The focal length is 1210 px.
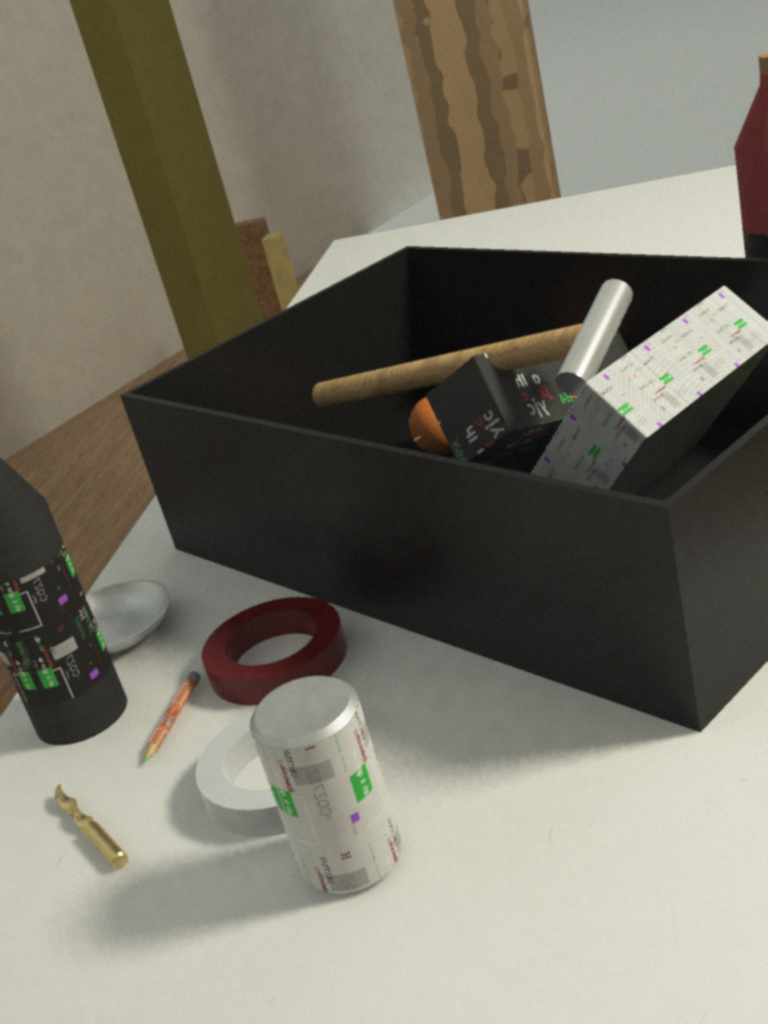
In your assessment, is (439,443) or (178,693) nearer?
(178,693)

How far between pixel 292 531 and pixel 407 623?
134 mm

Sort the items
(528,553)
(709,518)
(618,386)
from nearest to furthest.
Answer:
(709,518) → (528,553) → (618,386)

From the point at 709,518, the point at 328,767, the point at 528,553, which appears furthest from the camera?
the point at 528,553

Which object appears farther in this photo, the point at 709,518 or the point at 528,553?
the point at 528,553

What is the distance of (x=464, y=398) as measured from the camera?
3.430ft

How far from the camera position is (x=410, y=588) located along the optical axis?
0.950 m

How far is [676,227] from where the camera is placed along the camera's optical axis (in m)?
1.749

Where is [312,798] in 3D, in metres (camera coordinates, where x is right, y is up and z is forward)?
(-0.041, -0.166, 0.700)

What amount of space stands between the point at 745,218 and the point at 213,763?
2.390 feet

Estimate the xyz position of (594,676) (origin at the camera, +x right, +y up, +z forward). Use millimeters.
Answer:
(146, -114, 842)

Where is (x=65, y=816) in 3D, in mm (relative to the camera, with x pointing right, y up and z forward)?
(-229, -219, 873)

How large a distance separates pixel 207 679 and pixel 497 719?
0.856 feet

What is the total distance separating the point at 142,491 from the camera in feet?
12.055

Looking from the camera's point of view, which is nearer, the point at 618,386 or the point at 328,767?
the point at 328,767

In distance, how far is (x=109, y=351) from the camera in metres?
4.541

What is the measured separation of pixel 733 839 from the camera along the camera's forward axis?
2.314ft

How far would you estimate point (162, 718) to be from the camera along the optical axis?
0.954 metres

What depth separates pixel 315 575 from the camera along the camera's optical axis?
104.3cm

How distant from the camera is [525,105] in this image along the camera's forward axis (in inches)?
126.75

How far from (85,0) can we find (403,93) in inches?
156.08

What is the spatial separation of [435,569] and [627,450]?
0.173 metres

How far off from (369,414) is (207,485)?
305 mm
